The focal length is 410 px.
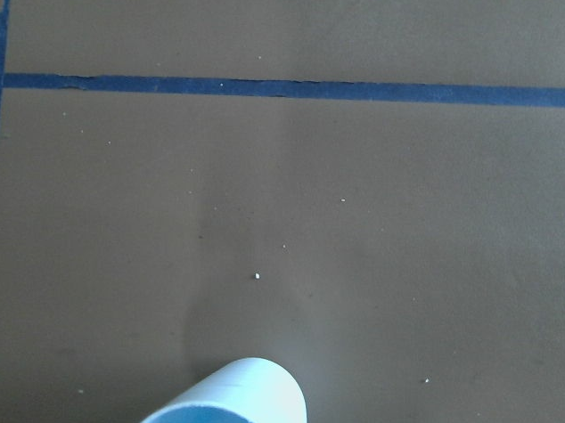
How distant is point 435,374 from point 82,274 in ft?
0.706

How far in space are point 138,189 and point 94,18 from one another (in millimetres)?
112

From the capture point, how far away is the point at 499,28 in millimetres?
218

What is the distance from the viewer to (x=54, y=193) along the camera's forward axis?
260 mm

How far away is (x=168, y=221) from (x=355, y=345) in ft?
0.425

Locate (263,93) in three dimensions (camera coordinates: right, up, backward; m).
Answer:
(-0.011, 0.069, -0.238)

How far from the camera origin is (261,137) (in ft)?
0.783

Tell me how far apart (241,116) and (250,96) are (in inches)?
0.50

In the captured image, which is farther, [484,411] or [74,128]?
[74,128]

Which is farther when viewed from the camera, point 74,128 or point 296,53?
point 74,128

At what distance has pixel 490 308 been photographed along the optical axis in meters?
0.218

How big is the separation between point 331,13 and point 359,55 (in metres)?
0.029

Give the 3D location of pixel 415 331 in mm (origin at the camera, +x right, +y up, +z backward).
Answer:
(72, -65, -224)

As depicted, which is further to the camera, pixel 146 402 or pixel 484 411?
pixel 146 402

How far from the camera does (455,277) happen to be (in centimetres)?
22.1

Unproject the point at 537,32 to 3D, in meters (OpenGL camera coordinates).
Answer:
(0.134, 0.094, -0.215)

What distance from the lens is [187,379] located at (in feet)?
0.803

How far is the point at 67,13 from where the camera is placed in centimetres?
26.0

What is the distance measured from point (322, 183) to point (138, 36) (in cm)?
14.4

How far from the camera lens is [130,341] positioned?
0.251 m

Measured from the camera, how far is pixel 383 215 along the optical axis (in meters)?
0.227
